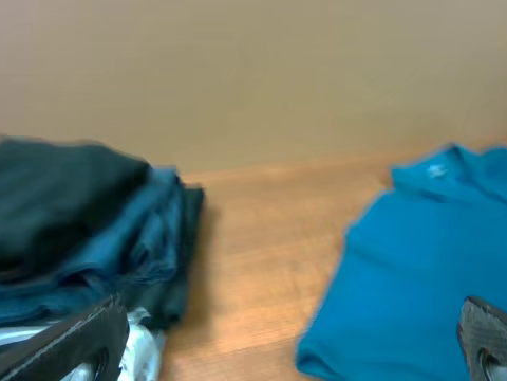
Could you estimate how far the blue cloth at (127,255) is from the fingertips of the gripper (millimeters)? Answer in JSON.
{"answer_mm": 249}

